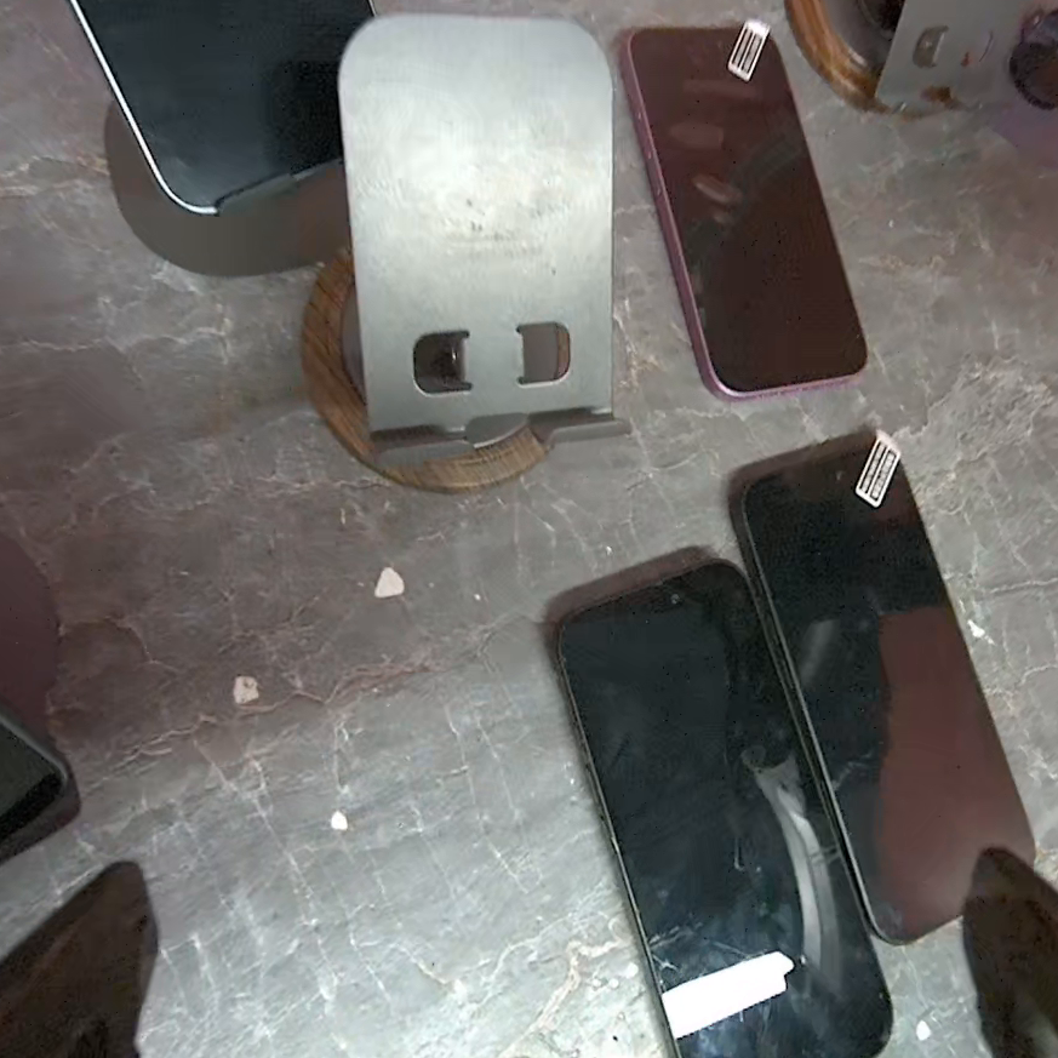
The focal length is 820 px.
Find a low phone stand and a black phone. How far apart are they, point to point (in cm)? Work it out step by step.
Low phone stand: at (459, 341), depth ~ 21.6 cm
Black phone: at (742, 205), depth ~ 31.9 cm
Difference across the image ~ 11.4 cm
Depth difference = 31.9 - 21.6 = 10.3 cm
Straight-line distance = sqrt(difference across the image**2 + depth difference**2) = sqrt(11.4**2 + 10.3**2) = 15.4 cm
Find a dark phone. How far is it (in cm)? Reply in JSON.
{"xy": [750, 921], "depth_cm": 24.9}
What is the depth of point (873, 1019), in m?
0.252
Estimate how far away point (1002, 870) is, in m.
0.089
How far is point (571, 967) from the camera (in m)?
0.238
